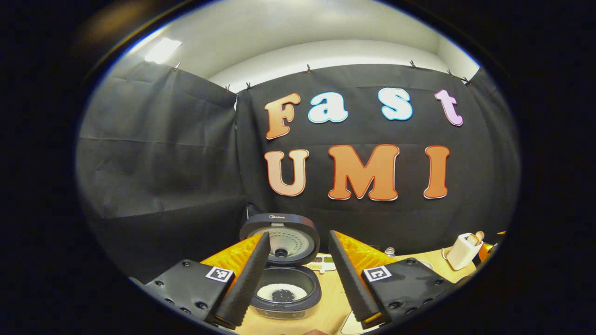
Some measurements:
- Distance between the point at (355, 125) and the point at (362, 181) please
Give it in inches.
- 14 inches
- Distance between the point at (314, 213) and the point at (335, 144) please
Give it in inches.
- 19 inches
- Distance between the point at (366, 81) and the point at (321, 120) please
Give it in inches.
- 17 inches
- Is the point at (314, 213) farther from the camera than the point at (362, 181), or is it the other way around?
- The point at (314, 213)
